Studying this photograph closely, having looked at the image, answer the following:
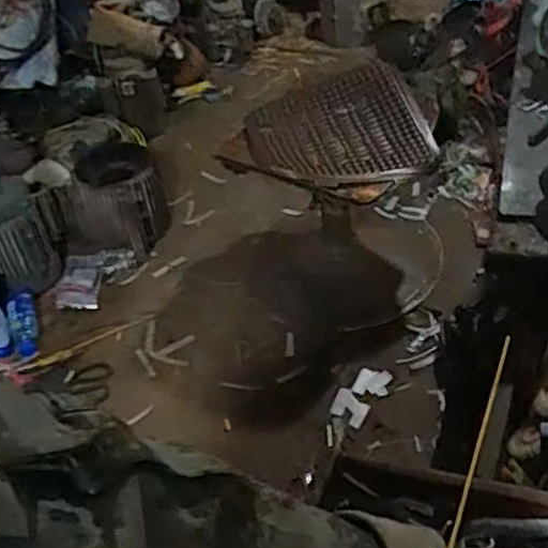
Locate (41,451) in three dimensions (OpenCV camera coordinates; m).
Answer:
(-0.081, 0.062, 0.252)

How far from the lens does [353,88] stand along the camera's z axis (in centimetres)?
189.9

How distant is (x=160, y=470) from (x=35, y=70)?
2.72m

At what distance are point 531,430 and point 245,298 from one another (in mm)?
1198

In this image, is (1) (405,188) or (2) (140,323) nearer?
(2) (140,323)

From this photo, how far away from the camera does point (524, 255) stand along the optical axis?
1074mm

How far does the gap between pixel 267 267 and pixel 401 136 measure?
56.6 centimetres

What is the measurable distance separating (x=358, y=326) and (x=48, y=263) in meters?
0.94

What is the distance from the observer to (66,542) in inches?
9.92

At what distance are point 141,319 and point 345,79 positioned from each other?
0.87 metres

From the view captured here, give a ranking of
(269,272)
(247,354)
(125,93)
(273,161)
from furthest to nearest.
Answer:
(125,93)
(269,272)
(247,354)
(273,161)

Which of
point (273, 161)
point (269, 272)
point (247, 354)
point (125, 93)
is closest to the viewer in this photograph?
point (273, 161)

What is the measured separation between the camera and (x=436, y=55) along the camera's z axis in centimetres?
245.4

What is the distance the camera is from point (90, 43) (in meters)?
2.67

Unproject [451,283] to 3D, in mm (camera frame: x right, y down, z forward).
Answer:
(493, 25, 1937)

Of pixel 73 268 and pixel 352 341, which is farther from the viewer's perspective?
pixel 73 268

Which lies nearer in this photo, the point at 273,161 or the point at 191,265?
the point at 273,161

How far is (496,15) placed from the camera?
2.56m

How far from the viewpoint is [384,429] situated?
63.86 inches

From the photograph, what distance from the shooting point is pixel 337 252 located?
2074 mm

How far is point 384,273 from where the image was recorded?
1.97 meters

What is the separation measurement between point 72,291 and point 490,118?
1.54 meters

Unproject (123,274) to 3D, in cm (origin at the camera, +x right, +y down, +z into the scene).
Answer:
(-45.1, 0.1, 215.8)
